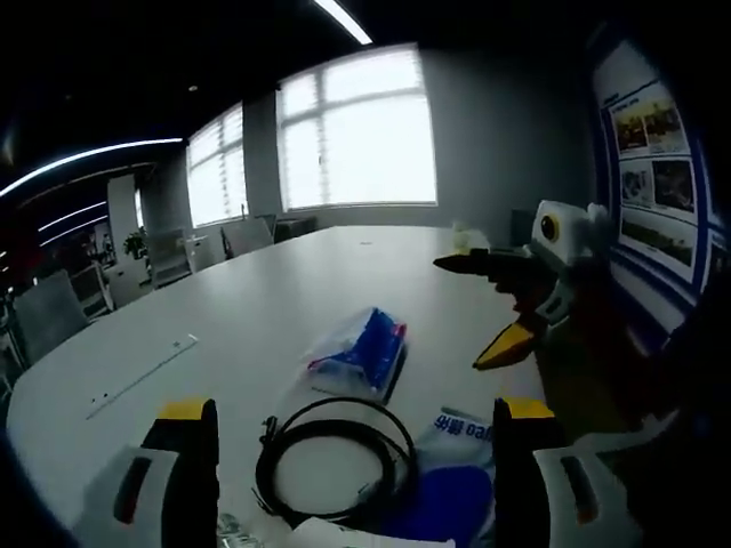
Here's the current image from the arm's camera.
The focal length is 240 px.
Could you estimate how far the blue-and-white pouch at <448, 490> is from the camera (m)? 0.14
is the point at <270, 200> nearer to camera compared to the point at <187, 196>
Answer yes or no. Yes.
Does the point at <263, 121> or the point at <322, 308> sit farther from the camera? point at <263, 121>
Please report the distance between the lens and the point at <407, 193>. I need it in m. 2.19
